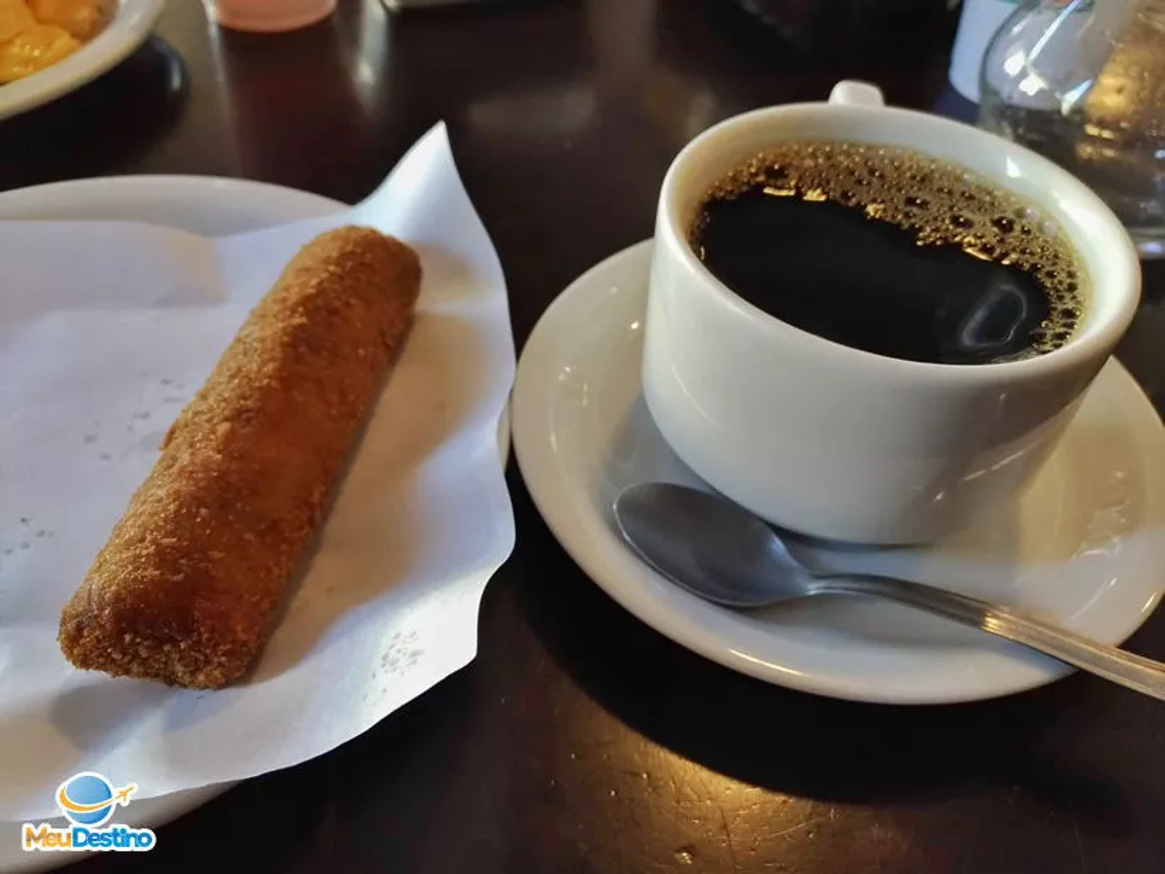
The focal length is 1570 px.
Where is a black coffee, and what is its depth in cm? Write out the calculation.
Position in the image: (890, 253)
Edge pixels: (699, 208), (1083, 304)
Size in the image = √((1083 - 699)² + (304 - 208)²) = 396 px
Actual size ≈ 7.6 cm
Distance = focal length × actual size / size in the image = 1570 × 7.6 / 396 = 30.1 cm
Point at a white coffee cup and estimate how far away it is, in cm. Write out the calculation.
Position in the image: (851, 398)
Edge pixels: (642, 373), (1124, 330)
Size in the image = √((1124 - 642)² + (373 - 330)²) = 484 px
Actual size ≈ 8.5 cm
Distance = focal length × actual size / size in the image = 1570 × 8.5 / 484 = 27.6 cm
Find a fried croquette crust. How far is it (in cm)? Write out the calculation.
Position in the image: (246, 471)
Edge pixels: (122, 675), (387, 236)
Size in the image = √((387 - 122)² + (675 - 236)²) = 513 px
Actual size ≈ 9.5 cm
Distance = focal length × actual size / size in the image = 1570 × 9.5 / 513 = 29.1 cm
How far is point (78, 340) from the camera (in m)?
0.336
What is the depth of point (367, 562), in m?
0.293
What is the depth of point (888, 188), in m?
0.312
